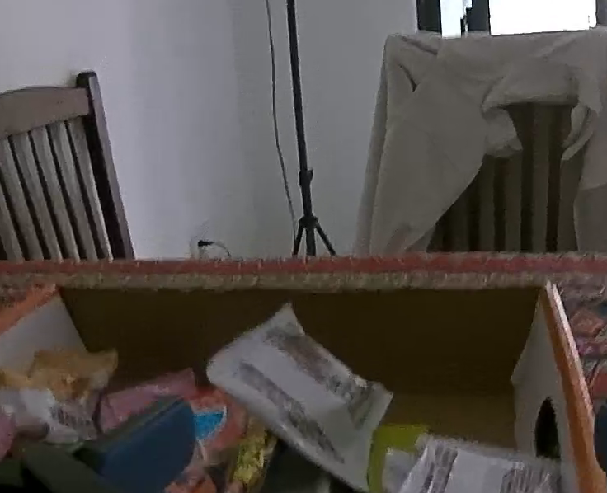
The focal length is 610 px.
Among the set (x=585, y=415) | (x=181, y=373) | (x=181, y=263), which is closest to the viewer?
(x=585, y=415)

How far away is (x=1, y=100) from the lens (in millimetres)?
909

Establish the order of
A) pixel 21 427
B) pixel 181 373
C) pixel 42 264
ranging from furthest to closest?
pixel 42 264 → pixel 181 373 → pixel 21 427

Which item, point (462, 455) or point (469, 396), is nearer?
point (462, 455)

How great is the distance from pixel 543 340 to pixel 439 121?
0.84 metres

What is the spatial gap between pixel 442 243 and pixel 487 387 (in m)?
0.81

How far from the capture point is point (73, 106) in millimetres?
1117

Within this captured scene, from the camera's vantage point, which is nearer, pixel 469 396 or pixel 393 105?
pixel 469 396

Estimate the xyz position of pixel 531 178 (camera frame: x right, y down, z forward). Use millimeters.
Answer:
(407, -124, 1045)

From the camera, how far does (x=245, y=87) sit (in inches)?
74.70

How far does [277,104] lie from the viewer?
1.86m

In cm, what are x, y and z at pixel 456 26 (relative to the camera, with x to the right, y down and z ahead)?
(47.4, -70.9, 183.7)

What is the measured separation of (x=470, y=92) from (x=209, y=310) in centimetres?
81.1

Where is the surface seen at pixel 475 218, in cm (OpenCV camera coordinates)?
(31.6, -5.2, 110.3)

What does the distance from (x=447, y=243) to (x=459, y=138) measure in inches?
7.90

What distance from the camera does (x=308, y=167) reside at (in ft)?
6.21

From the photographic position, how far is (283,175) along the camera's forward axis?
1917mm

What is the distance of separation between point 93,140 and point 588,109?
0.93 m

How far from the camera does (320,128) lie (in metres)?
1.86

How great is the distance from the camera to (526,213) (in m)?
1.06

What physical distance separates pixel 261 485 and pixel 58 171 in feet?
3.21

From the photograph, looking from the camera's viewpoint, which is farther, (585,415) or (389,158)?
(389,158)

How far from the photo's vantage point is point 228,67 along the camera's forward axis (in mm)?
1859
